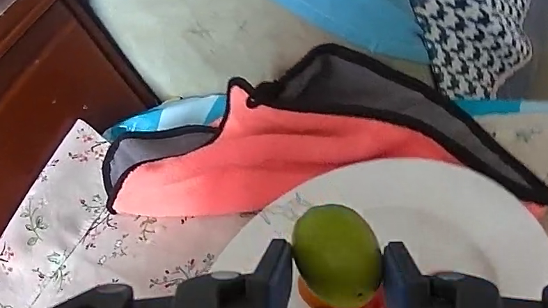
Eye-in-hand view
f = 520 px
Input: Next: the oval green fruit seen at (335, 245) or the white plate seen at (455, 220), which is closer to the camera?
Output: The oval green fruit.
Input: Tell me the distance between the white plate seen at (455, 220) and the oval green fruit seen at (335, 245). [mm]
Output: About 139mm.
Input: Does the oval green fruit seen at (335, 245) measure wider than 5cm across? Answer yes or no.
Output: No.
